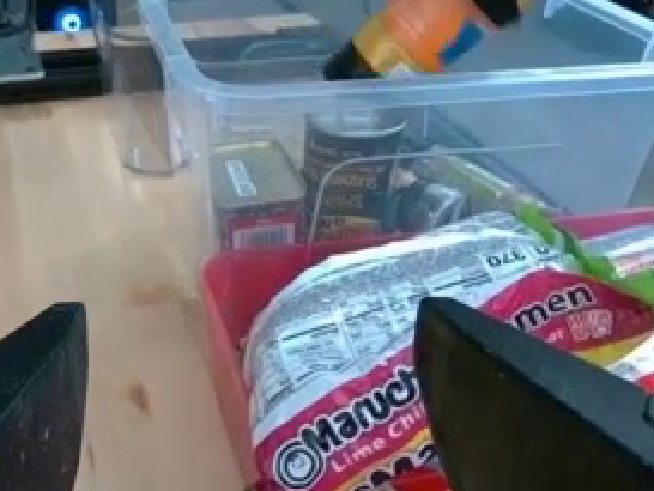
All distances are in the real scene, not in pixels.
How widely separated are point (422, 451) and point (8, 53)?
0.579 meters

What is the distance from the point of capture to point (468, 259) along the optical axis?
0.279 metres

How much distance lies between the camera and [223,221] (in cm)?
35.8

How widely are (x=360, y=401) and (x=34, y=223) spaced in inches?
12.66

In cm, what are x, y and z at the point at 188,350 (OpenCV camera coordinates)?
(-7.2, 5.4, 39.9)

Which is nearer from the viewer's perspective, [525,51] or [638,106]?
[638,106]

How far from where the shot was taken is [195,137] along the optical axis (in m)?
0.340

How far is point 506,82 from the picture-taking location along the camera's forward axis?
0.346 meters

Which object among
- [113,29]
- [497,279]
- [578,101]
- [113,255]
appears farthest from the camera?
[113,29]

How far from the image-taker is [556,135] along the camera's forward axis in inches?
15.01

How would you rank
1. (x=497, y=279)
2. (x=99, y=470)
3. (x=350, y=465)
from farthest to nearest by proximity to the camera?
(x=99, y=470), (x=497, y=279), (x=350, y=465)

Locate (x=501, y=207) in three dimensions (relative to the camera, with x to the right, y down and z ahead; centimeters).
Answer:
(8.2, -1.9, 39.7)

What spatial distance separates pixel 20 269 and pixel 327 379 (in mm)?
267

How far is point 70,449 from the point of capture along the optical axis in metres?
0.093

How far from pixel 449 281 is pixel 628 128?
0.556 feet

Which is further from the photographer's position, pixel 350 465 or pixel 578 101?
pixel 578 101

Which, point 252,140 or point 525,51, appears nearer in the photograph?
point 252,140

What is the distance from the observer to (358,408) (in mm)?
237

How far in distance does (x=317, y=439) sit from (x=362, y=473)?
0.056ft

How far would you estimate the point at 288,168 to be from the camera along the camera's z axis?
350 millimetres

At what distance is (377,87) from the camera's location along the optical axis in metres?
0.330

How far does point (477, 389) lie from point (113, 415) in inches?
11.18

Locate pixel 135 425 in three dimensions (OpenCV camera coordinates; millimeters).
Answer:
(-88, 82, 352)
